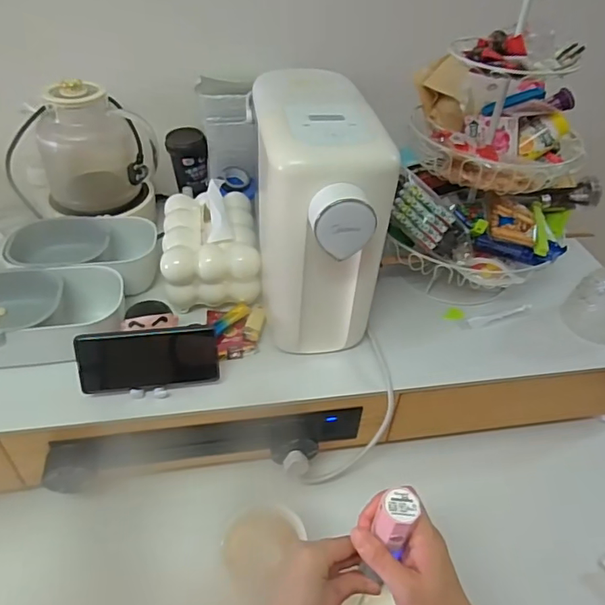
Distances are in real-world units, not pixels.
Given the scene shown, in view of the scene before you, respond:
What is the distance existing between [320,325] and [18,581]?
22.12 inches

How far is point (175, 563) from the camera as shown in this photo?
29.19 inches

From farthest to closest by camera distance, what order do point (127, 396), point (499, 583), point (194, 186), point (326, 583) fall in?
point (194, 186) > point (499, 583) > point (127, 396) > point (326, 583)

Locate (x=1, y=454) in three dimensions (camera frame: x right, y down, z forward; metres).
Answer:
(-0.366, 0.186, 0.614)

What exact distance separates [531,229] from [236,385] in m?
0.452

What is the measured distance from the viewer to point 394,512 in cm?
38.3

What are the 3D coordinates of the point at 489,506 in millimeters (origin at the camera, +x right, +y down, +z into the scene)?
(264, 288, 711)

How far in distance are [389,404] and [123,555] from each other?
45.0 centimetres

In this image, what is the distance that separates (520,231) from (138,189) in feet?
1.968

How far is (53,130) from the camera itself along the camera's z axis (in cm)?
75.3

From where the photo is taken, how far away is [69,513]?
704 millimetres

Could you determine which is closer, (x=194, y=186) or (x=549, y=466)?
(x=549, y=466)

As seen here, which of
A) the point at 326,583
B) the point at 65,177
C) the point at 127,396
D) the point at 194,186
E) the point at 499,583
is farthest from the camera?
the point at 194,186

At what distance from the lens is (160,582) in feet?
2.426

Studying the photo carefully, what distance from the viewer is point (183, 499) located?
725 mm

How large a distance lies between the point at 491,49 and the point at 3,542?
35.80 inches

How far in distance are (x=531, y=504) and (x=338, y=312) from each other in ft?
1.226

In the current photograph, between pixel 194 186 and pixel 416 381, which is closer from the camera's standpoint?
pixel 416 381

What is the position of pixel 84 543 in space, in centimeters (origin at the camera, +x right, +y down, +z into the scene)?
(-31.4, 34.7, 72.5)

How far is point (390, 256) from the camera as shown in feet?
2.470

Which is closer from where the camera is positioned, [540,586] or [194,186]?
[540,586]

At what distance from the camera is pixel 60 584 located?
0.723 meters

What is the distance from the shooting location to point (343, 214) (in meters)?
0.504
